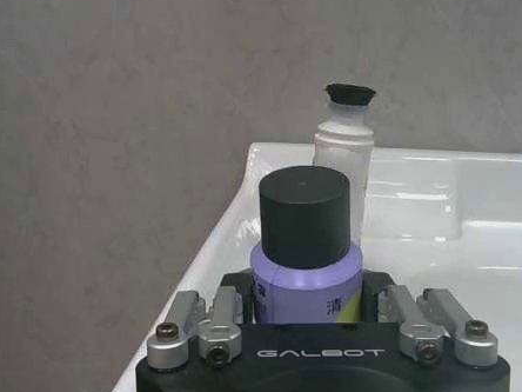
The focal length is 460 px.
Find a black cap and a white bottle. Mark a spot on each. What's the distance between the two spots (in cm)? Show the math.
Black cap: pixel (352, 94), depth ≈ 29.2 cm
White bottle: pixel (343, 140), depth ≈ 29.2 cm
Offset in the image plane ≈ 2.9 cm
Depth offset = 29.2 - 29.2 = 0.0 cm
Distance = sqrt(offset in the image plane^2 + depth offset^2) = sqrt(2.9^2 + 0.0^2) = 2.9 cm
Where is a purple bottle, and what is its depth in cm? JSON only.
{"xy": [307, 264], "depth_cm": 17.9}
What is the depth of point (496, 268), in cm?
39.5
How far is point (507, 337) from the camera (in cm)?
36.8
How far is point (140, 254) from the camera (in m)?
0.56
